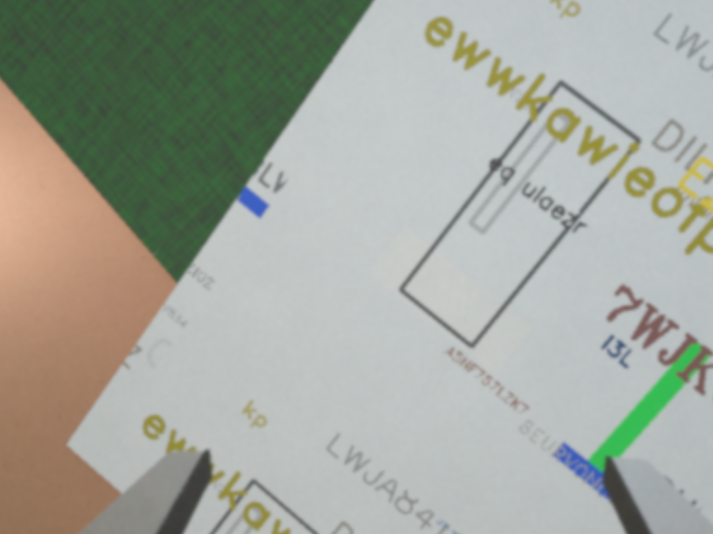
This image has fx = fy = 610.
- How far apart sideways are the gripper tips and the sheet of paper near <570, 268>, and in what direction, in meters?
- 0.052 m to the right
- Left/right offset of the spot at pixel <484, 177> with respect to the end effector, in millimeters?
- 24 mm to the right
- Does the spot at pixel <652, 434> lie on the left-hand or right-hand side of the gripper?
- Right
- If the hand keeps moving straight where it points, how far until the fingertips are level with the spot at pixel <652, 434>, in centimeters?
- 7.9 cm
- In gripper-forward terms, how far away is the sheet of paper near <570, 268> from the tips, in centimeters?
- 9.5 cm
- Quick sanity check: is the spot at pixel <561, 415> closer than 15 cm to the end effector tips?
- Yes
